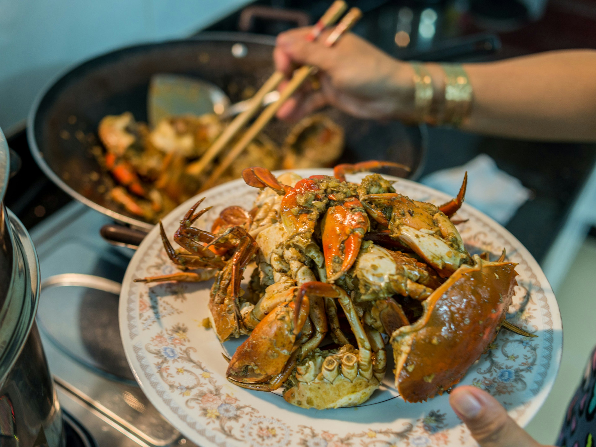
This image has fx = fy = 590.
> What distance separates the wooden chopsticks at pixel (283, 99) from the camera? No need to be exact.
53 centimetres
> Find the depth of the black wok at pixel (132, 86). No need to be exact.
58 centimetres
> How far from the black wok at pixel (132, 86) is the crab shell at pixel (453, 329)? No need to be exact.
41 centimetres
